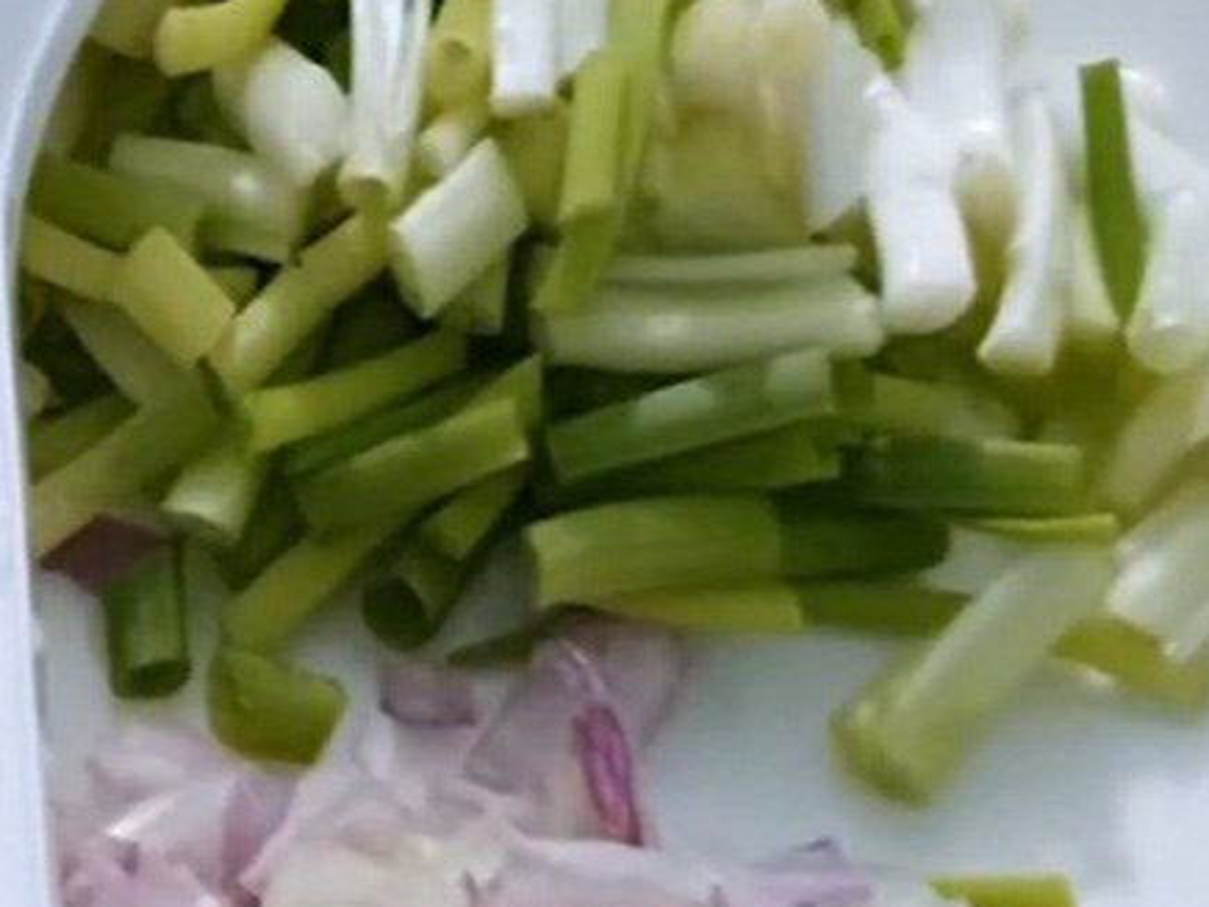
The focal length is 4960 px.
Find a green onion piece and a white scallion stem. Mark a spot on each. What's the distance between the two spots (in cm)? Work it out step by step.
Green onion piece: pixel (716, 547), depth ≈ 43.6 cm
White scallion stem: pixel (522, 12), depth ≈ 43.7 cm
Gap in the image plane ≈ 5.0 cm
Depth gap = 43.7 − 43.6 = 0.1 cm
Straight-line distance = √(gap in the image plane² + depth gap²) = √(5.0² + 0.1²) = 5.0 cm
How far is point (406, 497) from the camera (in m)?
0.436
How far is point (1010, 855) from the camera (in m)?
0.435
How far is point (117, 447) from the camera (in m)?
0.440
